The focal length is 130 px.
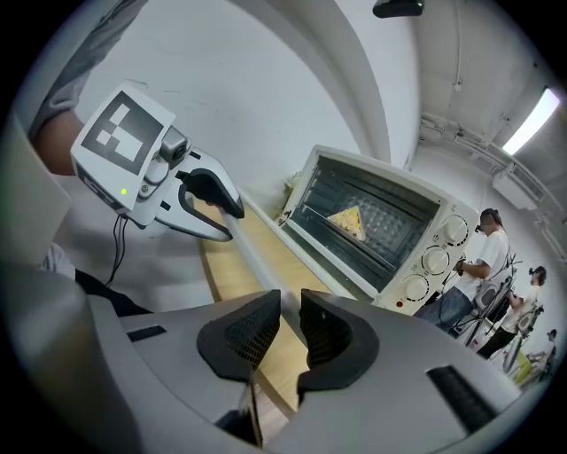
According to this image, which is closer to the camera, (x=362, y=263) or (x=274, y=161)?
(x=362, y=263)

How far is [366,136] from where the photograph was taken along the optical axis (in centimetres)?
79.6

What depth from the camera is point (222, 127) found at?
31.4 cm

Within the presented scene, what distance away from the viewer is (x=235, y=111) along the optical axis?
0.31 m

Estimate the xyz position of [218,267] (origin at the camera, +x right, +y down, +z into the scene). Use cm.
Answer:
(-10.2, 6.1, 17.9)

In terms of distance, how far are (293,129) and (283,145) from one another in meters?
0.08

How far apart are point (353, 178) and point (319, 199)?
11.2cm

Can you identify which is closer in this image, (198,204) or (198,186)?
(198,186)

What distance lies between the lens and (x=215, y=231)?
153 mm

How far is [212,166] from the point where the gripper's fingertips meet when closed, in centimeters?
16.3

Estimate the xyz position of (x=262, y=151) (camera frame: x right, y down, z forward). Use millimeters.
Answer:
(-88, -264, 436)

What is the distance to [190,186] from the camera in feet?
0.52

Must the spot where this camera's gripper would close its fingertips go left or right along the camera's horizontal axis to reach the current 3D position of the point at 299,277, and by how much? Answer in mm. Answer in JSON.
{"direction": "right", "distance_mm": 30}

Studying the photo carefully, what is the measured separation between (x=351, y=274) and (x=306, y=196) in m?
0.26

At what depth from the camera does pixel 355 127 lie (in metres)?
0.67

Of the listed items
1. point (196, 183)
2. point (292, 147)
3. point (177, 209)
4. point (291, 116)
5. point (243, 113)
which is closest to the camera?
point (177, 209)

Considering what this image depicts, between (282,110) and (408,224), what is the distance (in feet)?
1.68

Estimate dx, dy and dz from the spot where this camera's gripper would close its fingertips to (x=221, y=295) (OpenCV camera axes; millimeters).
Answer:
(-73, 32, 36)

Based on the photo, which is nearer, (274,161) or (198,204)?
(198,204)

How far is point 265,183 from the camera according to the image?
0.52 m

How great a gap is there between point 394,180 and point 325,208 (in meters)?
0.19

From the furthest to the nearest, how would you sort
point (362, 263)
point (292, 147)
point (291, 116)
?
point (292, 147), point (291, 116), point (362, 263)

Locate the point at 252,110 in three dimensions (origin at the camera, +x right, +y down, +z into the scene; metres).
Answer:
(-0.108, -0.358, 0.333)

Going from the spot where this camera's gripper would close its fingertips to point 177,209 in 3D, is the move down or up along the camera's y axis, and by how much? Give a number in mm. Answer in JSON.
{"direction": "up", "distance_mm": 70}

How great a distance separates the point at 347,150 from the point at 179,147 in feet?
2.96

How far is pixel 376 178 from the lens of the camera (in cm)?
26.3

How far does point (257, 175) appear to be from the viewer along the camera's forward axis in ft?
1.56
